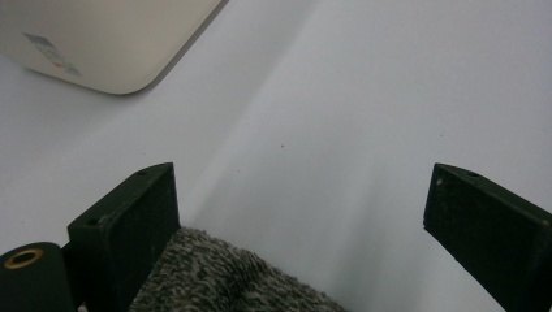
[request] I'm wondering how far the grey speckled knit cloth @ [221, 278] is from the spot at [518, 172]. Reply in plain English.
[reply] The distance separating the spot at [518, 172] and the grey speckled knit cloth @ [221, 278] is roughly 7.2 inches.
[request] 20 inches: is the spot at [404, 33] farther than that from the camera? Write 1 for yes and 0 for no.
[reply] 0
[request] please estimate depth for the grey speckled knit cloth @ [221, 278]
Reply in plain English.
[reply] The depth of the grey speckled knit cloth @ [221, 278] is 5.3 inches.
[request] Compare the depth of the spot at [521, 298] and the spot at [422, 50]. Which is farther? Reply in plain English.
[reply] Of the spot at [521, 298] and the spot at [422, 50], the camera is farther from the spot at [422, 50].
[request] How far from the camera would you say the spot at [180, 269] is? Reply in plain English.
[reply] From the lens, the spot at [180, 269] is about 5.2 inches away.
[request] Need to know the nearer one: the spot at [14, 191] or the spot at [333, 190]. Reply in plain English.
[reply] Weighing the spot at [14, 191] against the spot at [333, 190] for camera distance, the nearer is the spot at [333, 190].
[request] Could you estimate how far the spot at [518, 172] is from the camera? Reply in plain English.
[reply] The z-distance from the camera to the spot at [518, 172] is 6.6 inches.
